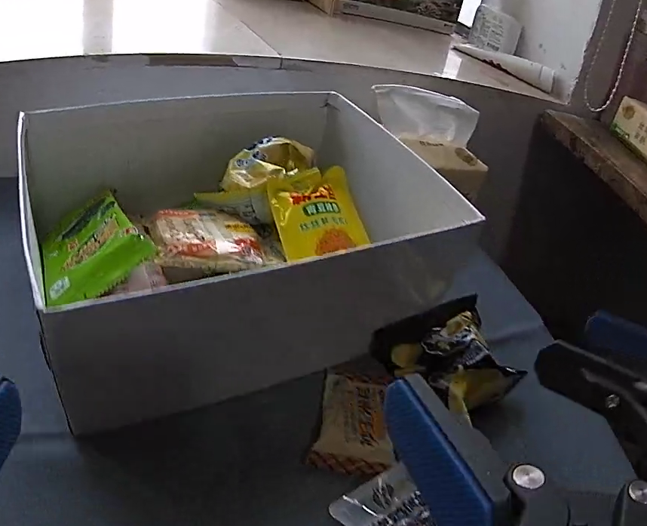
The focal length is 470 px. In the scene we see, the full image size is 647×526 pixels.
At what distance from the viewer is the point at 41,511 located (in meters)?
0.20

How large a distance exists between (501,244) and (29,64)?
0.85m

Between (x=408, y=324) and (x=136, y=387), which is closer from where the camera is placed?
(x=136, y=387)

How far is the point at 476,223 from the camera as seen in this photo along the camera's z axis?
12.28 inches

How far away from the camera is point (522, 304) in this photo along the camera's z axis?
1.513 ft

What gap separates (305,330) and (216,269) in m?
0.07

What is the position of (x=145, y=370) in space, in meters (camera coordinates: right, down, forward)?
(-0.091, 0.057, 0.224)

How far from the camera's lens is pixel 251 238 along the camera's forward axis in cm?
32.2

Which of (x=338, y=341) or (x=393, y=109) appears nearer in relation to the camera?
(x=338, y=341)

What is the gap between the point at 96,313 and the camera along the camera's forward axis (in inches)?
7.08

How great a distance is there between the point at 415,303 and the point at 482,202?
1.615 feet

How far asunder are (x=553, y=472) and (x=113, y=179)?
440 mm

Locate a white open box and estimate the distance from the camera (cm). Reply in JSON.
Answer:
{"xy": [215, 336], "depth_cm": 23.4}

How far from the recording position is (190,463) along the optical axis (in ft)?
0.83

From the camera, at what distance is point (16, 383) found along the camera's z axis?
0.814 ft

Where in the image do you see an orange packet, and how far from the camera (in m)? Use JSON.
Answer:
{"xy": [354, 423], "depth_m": 0.286}

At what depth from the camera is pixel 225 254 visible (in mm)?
296

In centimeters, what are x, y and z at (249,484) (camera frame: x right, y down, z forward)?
(-3.9, 13.3, 25.5)

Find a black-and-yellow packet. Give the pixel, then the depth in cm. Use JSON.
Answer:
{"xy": [449, 352], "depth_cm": 33.1}

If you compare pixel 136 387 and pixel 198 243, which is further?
pixel 198 243
